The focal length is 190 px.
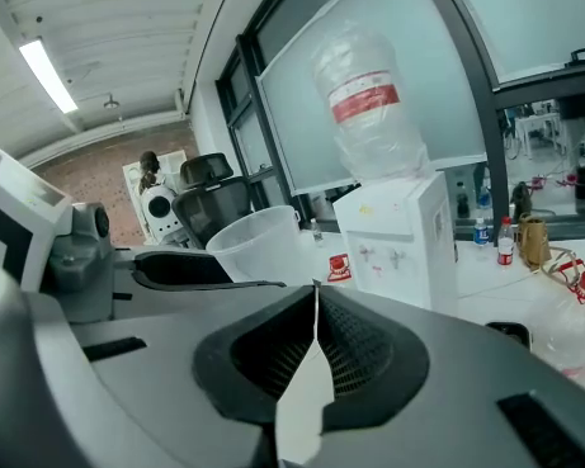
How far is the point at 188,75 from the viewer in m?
2.00

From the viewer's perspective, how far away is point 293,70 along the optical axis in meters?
1.16

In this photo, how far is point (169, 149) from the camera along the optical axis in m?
2.81

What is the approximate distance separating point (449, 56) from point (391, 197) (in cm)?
78.4

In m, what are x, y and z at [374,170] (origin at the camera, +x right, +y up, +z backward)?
(0.233, 0.177, -0.489)

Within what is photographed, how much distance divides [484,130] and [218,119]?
280.2cm

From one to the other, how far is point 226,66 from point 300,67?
1457 mm

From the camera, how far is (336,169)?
1318mm

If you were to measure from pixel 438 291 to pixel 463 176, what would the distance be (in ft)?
2.70

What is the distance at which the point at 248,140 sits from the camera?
86.13 inches

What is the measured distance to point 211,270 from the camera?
15.0 centimetres

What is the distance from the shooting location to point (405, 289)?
56.3 centimetres

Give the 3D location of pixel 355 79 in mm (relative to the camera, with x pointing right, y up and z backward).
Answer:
(156, 399, -377)

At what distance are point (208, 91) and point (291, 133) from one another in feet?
5.55

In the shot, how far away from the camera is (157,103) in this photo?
2.46 meters

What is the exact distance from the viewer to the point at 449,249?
1.789 feet

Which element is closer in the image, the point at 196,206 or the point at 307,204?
the point at 196,206

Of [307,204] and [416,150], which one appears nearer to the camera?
[416,150]

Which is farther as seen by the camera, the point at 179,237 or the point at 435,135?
the point at 179,237

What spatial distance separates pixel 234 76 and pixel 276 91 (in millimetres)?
1105

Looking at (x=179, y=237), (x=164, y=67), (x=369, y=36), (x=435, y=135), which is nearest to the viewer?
(x=369, y=36)

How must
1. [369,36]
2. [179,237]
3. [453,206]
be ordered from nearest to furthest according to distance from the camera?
1. [369,36]
2. [453,206]
3. [179,237]

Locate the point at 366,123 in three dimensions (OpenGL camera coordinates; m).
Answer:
(0.190, 0.287, -0.423)
